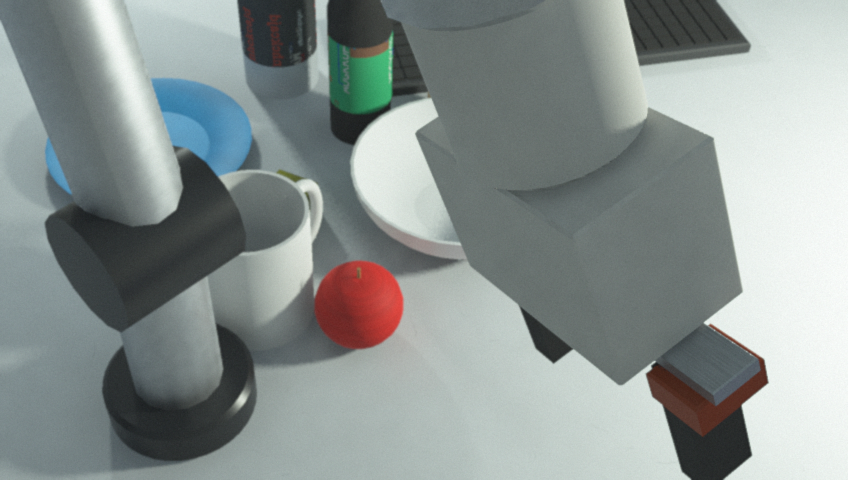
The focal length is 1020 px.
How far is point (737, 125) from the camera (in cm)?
103.9
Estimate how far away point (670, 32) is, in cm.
112.1
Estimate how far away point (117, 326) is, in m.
0.637
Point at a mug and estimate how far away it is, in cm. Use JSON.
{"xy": [276, 275], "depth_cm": 76.1}
